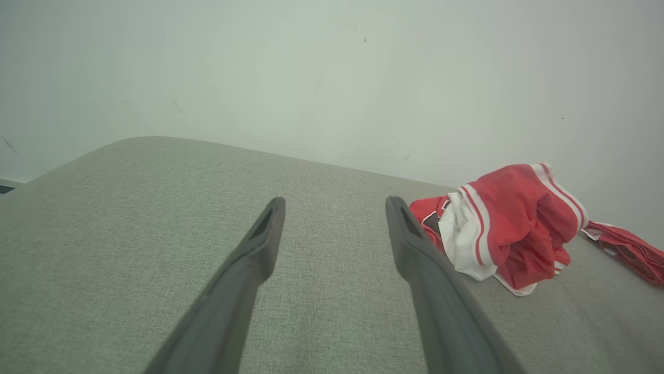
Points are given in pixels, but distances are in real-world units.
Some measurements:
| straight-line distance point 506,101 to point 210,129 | 76 cm |
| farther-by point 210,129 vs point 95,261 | 42 cm |
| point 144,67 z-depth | 56 cm |
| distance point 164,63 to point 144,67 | 5 cm |
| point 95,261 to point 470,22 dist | 77 cm |
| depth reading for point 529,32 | 56 cm |
